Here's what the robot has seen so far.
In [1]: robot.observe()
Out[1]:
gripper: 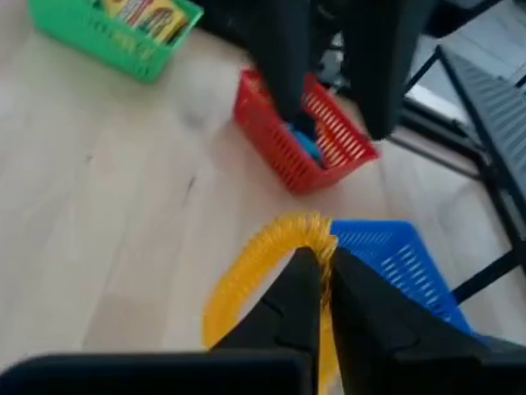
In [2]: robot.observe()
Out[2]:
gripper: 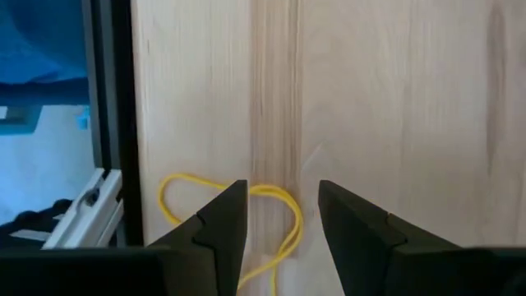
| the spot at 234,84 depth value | 0.135 m |
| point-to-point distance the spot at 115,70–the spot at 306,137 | 0.111 m |
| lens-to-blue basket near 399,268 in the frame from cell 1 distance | 0.403 m |
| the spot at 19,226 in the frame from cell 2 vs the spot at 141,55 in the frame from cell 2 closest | The spot at 141,55 in the frame from cell 2 |
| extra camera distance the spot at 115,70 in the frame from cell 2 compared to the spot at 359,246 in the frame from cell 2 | 0.075 m |
